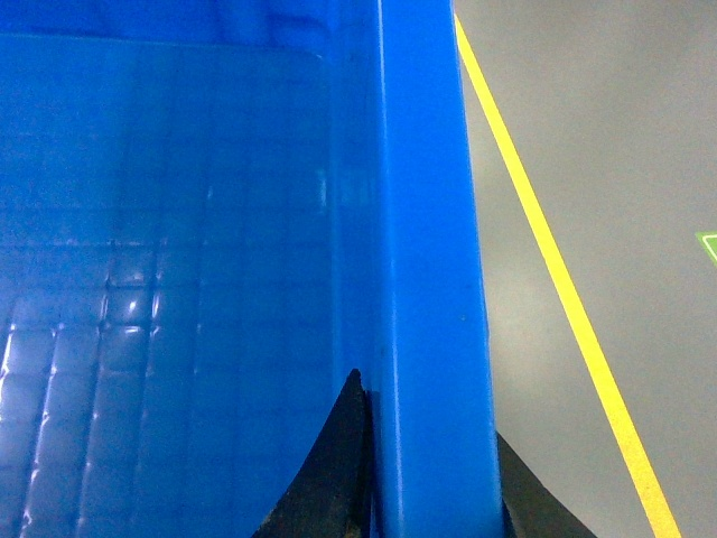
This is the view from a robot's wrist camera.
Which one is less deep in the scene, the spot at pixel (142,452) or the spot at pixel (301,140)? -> spot at pixel (142,452)
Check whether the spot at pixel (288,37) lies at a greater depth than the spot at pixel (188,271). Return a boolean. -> true
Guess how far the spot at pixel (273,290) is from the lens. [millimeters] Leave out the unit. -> 228
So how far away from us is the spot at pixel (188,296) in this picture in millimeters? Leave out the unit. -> 223
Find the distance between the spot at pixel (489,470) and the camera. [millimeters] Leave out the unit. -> 61
